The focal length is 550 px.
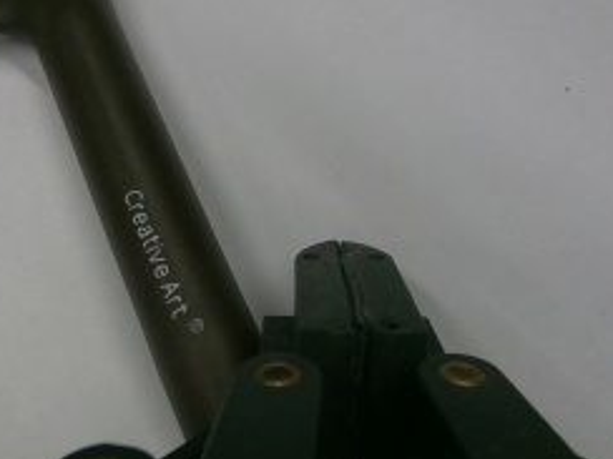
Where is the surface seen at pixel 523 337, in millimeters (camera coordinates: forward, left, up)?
(116, -46, -23)

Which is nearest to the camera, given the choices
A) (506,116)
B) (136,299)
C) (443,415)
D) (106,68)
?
(443,415)

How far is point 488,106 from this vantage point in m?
0.135

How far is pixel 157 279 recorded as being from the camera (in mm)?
84

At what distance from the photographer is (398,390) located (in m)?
0.074

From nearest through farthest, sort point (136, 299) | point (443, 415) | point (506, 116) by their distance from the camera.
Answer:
point (443, 415), point (136, 299), point (506, 116)

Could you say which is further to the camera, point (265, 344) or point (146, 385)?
point (146, 385)

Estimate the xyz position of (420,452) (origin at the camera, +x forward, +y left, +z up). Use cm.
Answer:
(6.9, -1.5, -2.9)

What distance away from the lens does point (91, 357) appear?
4.16 inches

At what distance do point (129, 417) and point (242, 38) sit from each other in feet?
0.296

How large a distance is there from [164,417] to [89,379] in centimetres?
1.7

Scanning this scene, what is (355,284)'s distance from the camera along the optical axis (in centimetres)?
8.5

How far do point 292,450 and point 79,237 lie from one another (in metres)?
0.078

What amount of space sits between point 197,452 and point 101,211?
0.195 feet

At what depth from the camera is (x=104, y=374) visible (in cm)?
10.5

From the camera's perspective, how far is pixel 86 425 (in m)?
0.101

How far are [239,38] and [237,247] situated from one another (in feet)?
0.174

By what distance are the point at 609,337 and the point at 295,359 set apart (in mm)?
83

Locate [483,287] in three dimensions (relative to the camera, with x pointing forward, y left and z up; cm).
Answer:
(11.9, -3.8, -1.3)

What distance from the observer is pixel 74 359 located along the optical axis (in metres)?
0.105

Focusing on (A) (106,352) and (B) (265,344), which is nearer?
(B) (265,344)

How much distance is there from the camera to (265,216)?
0.119 meters

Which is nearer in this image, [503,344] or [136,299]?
[136,299]
